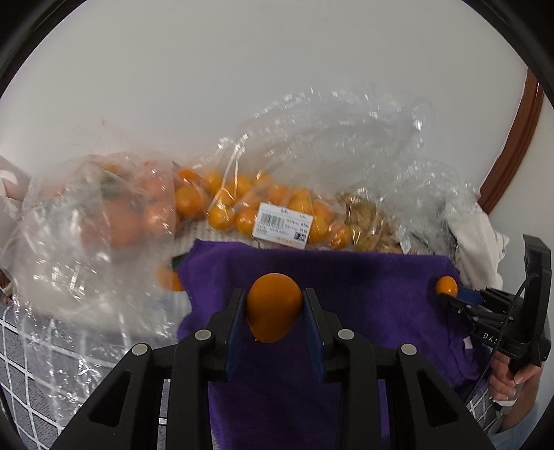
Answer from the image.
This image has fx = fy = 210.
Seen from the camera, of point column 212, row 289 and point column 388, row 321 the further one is point column 388, row 321.
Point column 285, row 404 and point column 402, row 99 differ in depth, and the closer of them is point column 285, row 404.
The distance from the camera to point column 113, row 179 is 14.8 cm.
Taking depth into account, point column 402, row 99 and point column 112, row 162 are 38.0 cm apart.
